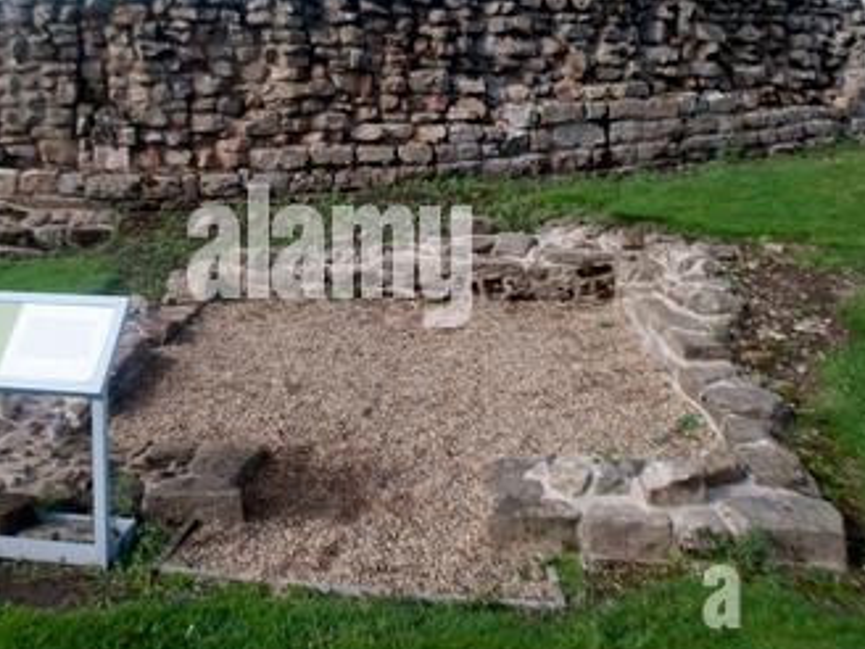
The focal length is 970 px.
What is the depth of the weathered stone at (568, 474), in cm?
462.9
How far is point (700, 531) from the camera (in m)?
4.230
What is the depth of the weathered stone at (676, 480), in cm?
444.5
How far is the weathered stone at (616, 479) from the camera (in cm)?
462.7
